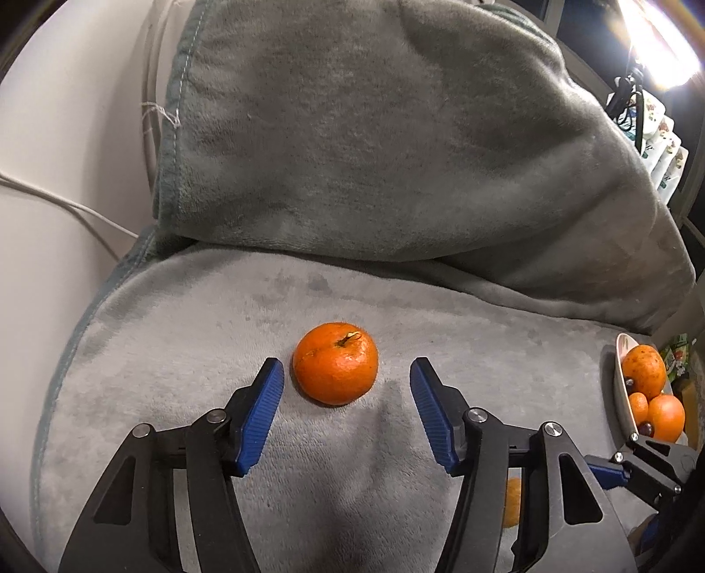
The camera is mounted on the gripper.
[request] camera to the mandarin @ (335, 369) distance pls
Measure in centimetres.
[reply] 11.3 cm
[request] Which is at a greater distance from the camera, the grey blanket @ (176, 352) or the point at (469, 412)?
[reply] The grey blanket @ (176, 352)
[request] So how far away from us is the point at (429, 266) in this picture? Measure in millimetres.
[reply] 204 mm
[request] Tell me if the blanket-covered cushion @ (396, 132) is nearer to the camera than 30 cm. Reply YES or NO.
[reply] YES
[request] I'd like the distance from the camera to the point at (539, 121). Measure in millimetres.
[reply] 106 mm
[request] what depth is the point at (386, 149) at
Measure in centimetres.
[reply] 13.9 cm
